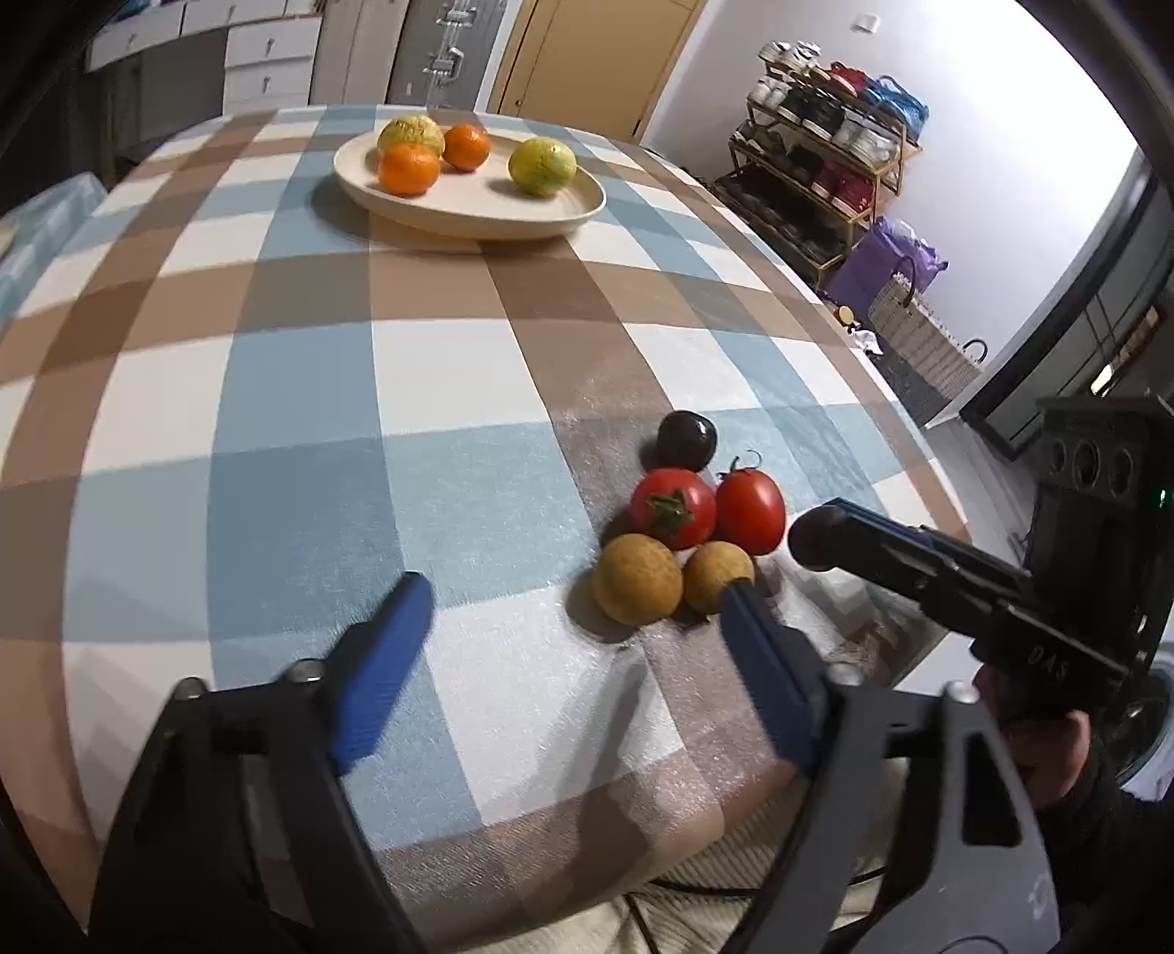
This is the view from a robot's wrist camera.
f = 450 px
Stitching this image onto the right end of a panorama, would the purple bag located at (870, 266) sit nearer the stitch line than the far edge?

no

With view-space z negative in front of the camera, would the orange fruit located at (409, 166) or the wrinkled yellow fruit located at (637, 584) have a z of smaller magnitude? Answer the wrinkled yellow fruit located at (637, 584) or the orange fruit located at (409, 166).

the wrinkled yellow fruit

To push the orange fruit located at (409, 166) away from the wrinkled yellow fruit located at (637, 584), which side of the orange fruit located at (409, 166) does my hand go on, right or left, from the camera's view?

right

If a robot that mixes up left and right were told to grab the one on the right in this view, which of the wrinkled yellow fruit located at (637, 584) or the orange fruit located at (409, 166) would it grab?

the orange fruit

